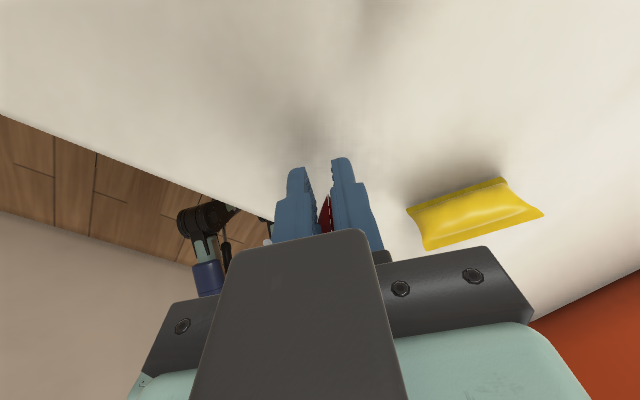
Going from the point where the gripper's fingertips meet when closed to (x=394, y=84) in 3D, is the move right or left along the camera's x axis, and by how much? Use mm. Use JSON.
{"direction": "right", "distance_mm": 41}

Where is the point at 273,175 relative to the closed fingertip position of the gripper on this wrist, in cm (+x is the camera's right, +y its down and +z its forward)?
(-3.5, -0.6, 2.5)

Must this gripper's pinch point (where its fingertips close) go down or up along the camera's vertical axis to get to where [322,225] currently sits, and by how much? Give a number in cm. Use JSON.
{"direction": "down", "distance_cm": 2.5}

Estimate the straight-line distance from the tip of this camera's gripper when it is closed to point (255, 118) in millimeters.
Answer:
57

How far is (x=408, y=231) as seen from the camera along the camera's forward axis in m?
0.22

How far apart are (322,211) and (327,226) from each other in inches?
0.60

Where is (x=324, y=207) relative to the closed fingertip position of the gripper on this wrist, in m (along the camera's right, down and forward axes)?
(0.001, 0.015, -0.010)

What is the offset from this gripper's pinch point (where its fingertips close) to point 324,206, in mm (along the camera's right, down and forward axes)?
(1, 15, -9)

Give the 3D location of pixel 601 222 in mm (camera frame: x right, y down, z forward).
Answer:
(246, 20, 225)

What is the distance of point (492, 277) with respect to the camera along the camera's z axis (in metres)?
0.06

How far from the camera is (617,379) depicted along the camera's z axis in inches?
9.88

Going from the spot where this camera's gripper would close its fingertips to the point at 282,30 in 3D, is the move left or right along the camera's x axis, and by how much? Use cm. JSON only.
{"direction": "left", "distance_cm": 2.1}

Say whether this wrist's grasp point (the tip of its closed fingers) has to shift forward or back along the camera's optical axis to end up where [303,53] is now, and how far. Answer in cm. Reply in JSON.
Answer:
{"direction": "back", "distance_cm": 2.0}

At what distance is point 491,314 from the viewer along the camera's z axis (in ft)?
0.18

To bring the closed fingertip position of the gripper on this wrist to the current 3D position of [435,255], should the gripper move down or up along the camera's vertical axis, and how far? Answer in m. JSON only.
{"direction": "down", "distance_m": 0.026}

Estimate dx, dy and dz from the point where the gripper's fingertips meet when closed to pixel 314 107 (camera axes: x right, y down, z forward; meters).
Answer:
(-0.005, -0.045, -0.002)

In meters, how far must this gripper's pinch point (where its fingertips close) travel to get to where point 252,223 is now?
1.10

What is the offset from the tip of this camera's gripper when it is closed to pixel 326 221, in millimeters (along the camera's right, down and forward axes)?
(2, 22, -20)

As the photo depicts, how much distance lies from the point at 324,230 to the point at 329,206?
16mm
